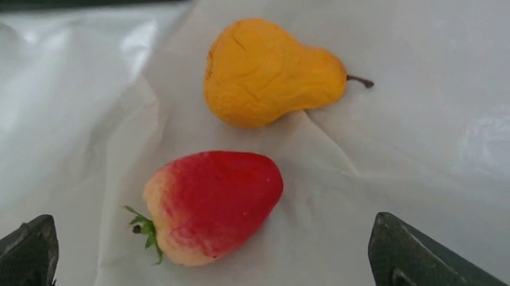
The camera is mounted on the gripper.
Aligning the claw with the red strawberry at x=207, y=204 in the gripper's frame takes 0.2cm left and 5.3cm down.
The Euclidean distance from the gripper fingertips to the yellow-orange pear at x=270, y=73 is 13.2cm.
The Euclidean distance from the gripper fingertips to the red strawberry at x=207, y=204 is 8.8cm.
